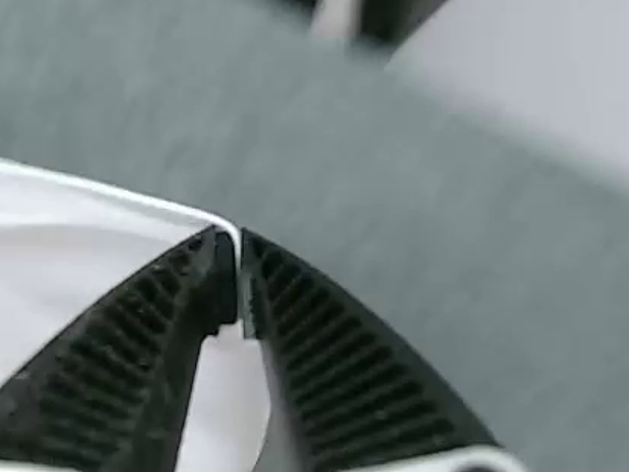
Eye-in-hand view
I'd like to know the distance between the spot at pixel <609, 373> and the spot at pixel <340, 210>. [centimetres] 24.3
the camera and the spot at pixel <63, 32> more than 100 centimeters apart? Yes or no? No.
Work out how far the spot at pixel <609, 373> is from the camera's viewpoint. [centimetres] 56.1
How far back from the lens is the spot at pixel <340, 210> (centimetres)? 50.7
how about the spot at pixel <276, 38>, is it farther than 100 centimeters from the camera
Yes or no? No.
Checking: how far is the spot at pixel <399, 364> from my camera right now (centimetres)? 10.1
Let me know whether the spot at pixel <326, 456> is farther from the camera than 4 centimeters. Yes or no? Yes.
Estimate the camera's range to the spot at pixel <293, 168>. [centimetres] 50.1
